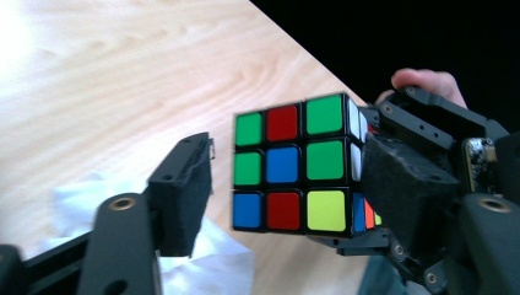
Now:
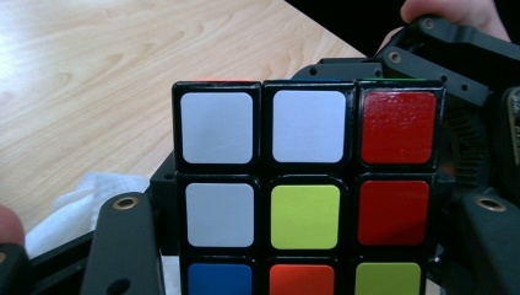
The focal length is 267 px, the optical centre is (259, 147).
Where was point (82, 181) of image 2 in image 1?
[48, 146]
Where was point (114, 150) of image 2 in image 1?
[83, 124]
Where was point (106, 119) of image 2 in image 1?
[79, 97]
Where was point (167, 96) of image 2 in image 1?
[140, 85]
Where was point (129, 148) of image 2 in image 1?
[97, 124]
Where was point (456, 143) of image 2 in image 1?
hidden
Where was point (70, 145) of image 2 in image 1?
[42, 114]
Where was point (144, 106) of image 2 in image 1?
[117, 91]
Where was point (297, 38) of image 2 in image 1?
[274, 52]
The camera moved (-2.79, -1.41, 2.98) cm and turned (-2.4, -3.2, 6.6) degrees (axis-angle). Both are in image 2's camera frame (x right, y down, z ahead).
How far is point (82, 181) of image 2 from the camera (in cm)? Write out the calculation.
Match in image 1: (48, 146)
Lens distortion: small
Without the rotation = (48, 146) rotated by (2.4, 3.2, -6.6) degrees = (72, 158)
Disparity in y = 158 - 181 = -23 px
Pixels from centre = 158 - 147 = 11 px
Depth = (focal length * move down - pixels from centre * move ahead) / disparity = (267 * (-1.41) - 11 * 2.98) / (-23) = (-376.47 - 32.78) / (-23) = -409.25 / (-23) = 17.8 cm
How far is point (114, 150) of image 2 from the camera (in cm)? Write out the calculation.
Match in image 1: (83, 124)
Lens distortion: small
Without the rotation = (83, 124) rotated by (2.4, 3.2, -6.6) degrees = (101, 133)
Disparity in y = 133 - 150 = -17 px
Pixels from centre = 133 - 147 = -14 px
Depth = (focal length * move down - pixels from centre * move ahead) / disparity = (267 * (-1.41) - (-14) * 2.98) / (-17) = (-376.47 - (-41.72)) / (-17) = -334.75 / (-17) = 19.7 cm
